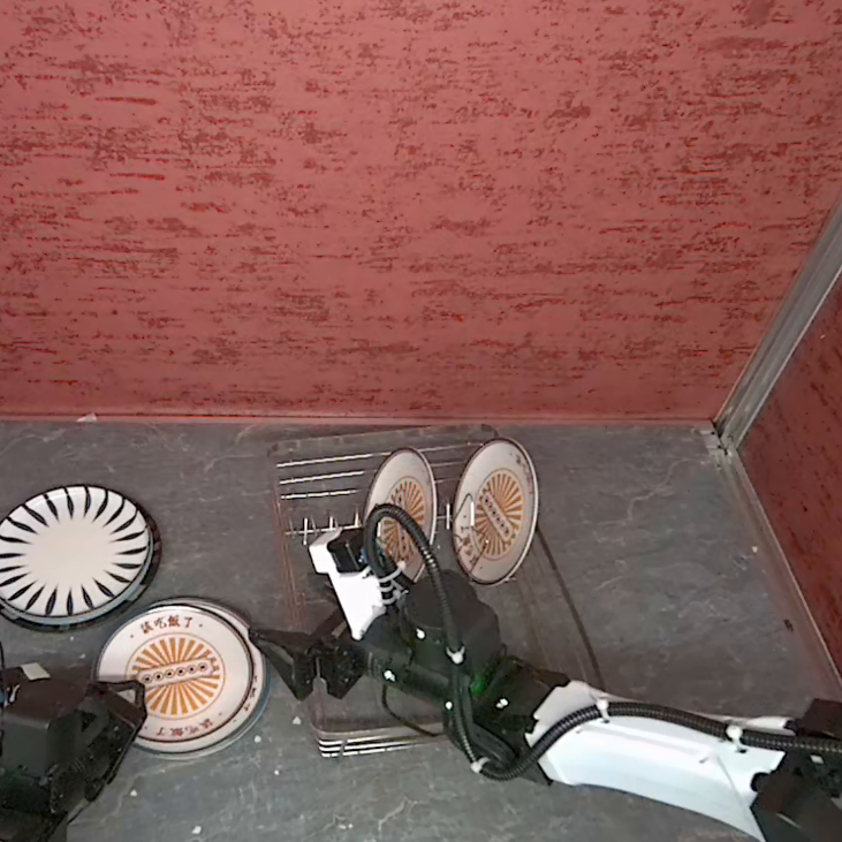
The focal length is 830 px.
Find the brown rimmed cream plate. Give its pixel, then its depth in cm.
(60, 571), 104.0 cm
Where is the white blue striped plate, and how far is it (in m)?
(63, 555), 1.061 m
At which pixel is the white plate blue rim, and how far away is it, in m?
(497, 499), 1.037 m
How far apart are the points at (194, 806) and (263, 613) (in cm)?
24.9
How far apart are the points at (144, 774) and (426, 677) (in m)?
0.371
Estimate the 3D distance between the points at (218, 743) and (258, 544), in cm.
28.6
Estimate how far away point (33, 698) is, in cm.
69.4
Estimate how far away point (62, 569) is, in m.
1.040
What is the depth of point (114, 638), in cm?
96.6
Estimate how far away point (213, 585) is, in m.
1.060
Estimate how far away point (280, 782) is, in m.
0.900
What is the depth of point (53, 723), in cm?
67.9
